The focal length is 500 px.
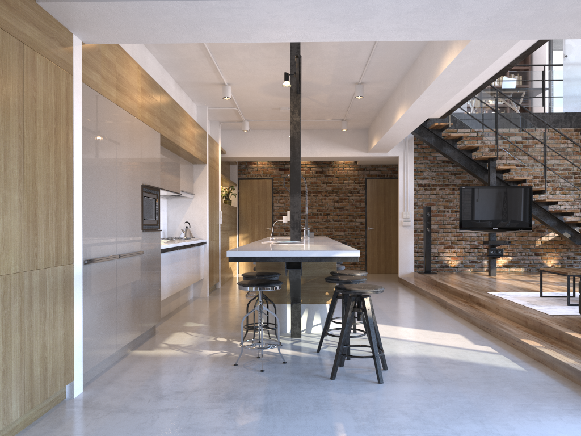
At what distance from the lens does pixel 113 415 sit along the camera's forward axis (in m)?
2.83

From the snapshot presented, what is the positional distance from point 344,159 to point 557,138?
3.94 meters

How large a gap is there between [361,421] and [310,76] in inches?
174

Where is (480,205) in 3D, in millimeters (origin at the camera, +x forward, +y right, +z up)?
(8419, 3185, 343)

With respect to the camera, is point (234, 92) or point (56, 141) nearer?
point (56, 141)

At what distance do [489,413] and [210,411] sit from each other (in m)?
1.58

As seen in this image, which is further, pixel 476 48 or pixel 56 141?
pixel 476 48

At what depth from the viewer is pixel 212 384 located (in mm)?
3368

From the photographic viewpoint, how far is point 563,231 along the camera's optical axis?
8.87m

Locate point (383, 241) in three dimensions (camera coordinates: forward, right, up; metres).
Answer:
(11.14, 2.07, -0.35)

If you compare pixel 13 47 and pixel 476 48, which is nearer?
pixel 13 47

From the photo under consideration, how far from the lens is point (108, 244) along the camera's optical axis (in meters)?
3.67

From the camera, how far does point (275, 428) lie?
264 cm

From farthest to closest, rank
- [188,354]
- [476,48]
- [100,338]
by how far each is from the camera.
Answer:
[188,354] > [476,48] > [100,338]

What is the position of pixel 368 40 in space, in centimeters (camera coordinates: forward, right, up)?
(324, 50, 119)

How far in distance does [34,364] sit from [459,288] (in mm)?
5630

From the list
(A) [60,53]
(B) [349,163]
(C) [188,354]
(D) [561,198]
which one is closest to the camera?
(A) [60,53]

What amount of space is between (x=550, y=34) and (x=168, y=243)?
4.23 meters

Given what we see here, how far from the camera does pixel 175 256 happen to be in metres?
5.84

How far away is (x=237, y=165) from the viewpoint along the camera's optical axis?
1119 centimetres

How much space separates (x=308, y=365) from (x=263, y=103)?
15.2 ft

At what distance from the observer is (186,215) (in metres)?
7.55

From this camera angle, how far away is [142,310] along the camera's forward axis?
4.46 metres
